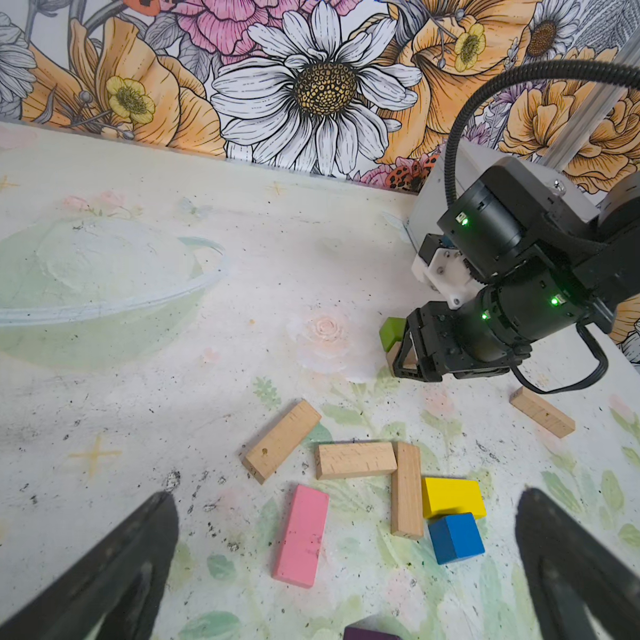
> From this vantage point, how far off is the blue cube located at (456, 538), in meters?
About 0.298 m
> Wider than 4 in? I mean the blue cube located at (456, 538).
No
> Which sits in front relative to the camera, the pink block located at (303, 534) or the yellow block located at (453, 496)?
The pink block
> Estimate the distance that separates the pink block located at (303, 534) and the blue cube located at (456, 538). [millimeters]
About 127 mm
